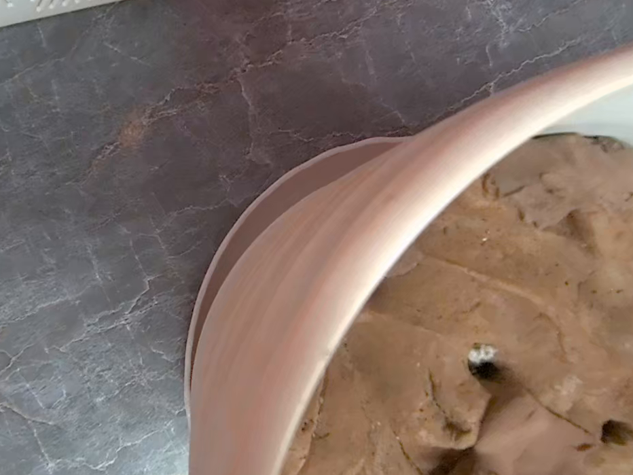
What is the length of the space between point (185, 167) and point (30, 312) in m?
0.105

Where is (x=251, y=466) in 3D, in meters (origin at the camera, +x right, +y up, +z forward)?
(-0.010, -0.032, 0.068)

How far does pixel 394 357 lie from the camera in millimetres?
128

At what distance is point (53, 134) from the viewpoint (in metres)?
0.211

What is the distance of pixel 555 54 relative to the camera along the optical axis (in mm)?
294

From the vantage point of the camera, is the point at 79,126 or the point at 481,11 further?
the point at 481,11

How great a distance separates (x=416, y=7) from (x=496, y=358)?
0.668 ft

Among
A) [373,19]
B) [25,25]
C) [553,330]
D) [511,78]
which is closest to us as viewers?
[553,330]

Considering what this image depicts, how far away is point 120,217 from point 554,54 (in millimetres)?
255

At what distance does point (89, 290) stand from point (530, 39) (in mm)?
274

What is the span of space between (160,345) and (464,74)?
0.215 m

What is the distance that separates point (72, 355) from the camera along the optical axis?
8.27 inches

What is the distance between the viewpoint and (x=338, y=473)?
0.122m

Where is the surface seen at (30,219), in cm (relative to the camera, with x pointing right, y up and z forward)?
(-14.4, 0.9, 20.6)

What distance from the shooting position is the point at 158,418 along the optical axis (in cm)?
22.1

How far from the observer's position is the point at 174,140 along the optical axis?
0.752 feet

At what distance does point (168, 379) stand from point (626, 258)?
0.186 m

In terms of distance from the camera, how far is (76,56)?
0.215 metres

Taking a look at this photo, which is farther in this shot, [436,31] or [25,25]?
[436,31]

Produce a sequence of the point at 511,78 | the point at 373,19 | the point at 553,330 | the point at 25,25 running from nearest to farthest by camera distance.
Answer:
the point at 553,330 < the point at 25,25 < the point at 373,19 < the point at 511,78

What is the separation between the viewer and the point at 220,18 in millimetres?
238

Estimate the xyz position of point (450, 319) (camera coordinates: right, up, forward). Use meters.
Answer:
(0.033, -0.020, 0.129)
